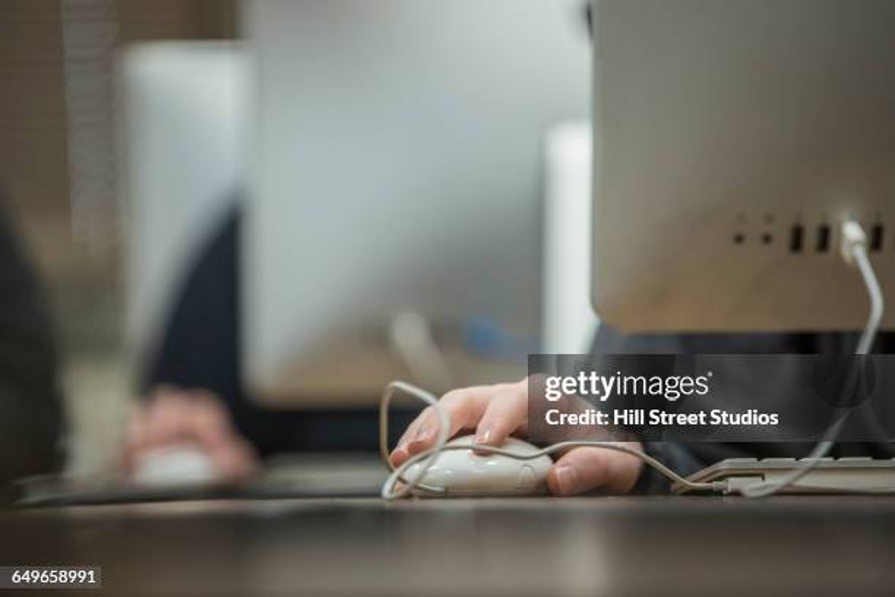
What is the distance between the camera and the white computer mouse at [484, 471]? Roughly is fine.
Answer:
The distance from the camera to the white computer mouse at [484, 471] is 110 centimeters.
